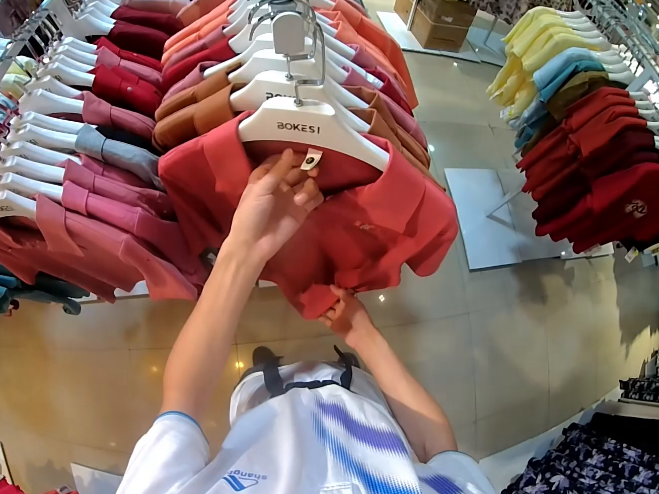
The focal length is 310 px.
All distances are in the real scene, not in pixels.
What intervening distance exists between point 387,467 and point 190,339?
270mm

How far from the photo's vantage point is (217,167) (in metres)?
0.346

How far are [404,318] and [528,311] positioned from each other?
886mm

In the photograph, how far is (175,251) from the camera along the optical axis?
1.462 feet

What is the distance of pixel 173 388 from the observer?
0.323m

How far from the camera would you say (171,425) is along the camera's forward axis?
26.4 centimetres

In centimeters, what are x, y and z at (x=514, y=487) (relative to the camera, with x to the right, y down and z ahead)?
(88.4, 102.4, 87.6)

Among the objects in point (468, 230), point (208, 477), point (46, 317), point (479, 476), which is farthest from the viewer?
point (468, 230)

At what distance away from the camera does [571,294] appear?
1.877 m

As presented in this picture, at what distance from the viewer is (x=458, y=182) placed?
6.128ft

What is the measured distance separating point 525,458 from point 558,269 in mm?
1391

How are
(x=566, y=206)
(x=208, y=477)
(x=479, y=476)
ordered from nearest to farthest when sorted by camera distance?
(x=208, y=477) < (x=479, y=476) < (x=566, y=206)

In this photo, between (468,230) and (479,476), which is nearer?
(479,476)

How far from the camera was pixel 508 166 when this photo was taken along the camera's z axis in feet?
6.693

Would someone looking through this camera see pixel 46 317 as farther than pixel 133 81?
Yes

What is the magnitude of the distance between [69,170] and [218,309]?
27.1cm

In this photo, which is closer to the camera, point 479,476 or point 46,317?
point 479,476

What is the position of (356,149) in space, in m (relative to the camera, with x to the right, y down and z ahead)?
(0.027, -0.094, 0.288)

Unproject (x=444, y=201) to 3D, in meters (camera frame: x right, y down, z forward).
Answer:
(0.131, -0.053, 0.333)

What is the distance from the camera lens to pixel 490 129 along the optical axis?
2207 mm

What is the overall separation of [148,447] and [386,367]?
36.9 centimetres

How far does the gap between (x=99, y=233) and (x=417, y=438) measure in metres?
0.540

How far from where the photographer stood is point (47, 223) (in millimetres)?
256
